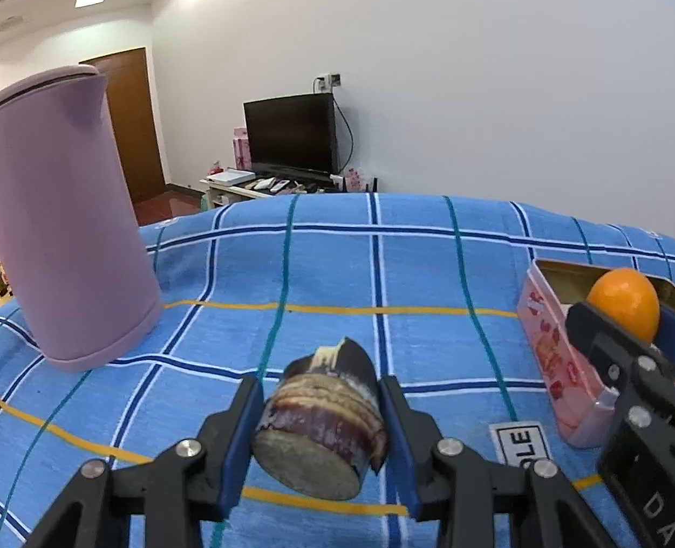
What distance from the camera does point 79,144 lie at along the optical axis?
6.43 inches

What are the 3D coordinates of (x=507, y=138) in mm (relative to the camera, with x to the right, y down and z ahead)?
(696, -563, 1142)

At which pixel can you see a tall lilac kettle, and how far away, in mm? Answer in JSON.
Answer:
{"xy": [59, 257], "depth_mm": 172}

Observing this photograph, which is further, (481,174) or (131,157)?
(131,157)

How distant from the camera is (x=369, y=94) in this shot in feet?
4.94

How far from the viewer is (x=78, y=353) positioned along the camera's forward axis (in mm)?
198

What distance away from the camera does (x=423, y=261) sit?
28.8 cm

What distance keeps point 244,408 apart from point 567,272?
28.4cm

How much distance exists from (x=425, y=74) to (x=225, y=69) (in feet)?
5.79

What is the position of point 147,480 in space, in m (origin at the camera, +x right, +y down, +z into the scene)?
(-0.047, 0.051, 0.060)

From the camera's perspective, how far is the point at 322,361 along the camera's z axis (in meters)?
0.11

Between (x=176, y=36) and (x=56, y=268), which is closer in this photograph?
(x=56, y=268)

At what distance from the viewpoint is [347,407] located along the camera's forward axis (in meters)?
0.09

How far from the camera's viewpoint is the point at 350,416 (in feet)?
0.29

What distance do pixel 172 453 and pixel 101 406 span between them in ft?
0.55

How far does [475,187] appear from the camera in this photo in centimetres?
133.2

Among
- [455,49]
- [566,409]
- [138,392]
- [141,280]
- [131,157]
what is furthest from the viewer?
[131,157]

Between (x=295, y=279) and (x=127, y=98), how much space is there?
4457 millimetres
